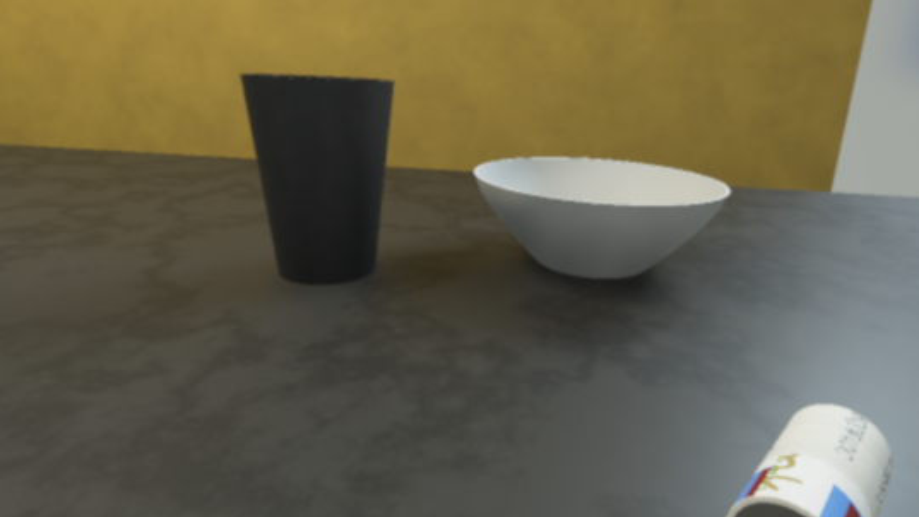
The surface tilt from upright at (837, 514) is 59°.
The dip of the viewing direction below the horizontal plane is 19°.
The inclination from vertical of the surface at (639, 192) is 35°.
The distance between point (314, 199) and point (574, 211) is 13cm.
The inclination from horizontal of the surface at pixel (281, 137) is 84°.
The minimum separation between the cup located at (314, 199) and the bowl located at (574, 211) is 5cm.
